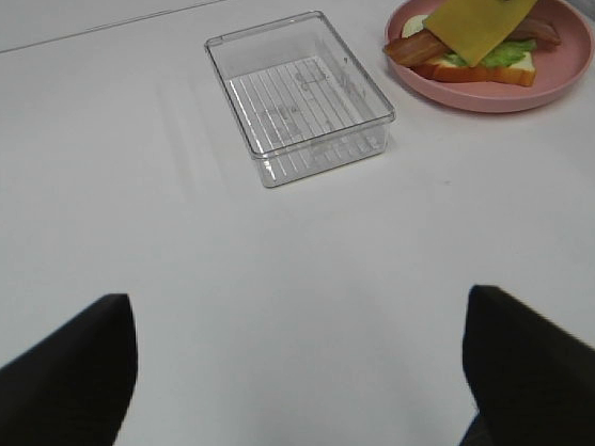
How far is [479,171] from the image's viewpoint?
47.0cm

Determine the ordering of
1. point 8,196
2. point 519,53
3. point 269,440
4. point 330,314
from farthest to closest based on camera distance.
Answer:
point 519,53
point 8,196
point 330,314
point 269,440

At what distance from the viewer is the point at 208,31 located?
63.6cm

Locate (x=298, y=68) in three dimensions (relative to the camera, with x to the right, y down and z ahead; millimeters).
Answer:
(1, -173, 580)

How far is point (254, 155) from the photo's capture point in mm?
449

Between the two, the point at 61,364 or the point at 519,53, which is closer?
the point at 61,364

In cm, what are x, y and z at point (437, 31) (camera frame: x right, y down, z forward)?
(14.3, -19.6, 52.9)

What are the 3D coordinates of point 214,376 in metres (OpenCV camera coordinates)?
(-0.057, 0.105, 0.371)

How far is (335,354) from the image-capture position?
37.4 cm

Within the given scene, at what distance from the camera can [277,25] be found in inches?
21.85

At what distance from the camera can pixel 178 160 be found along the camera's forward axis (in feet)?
1.654

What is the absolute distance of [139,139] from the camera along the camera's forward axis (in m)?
0.526

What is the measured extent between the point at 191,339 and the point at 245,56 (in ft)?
1.057

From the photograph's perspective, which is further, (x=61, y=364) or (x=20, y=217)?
(x=20, y=217)

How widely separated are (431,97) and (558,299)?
9.05 inches

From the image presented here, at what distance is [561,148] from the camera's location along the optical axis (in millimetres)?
479

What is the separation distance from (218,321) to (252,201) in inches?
4.65

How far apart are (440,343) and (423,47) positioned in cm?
30.2

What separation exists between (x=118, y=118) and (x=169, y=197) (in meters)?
0.133

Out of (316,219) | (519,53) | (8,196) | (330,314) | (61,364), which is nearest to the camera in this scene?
(61,364)

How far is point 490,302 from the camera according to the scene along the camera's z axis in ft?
0.357

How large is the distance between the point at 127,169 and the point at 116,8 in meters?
0.306
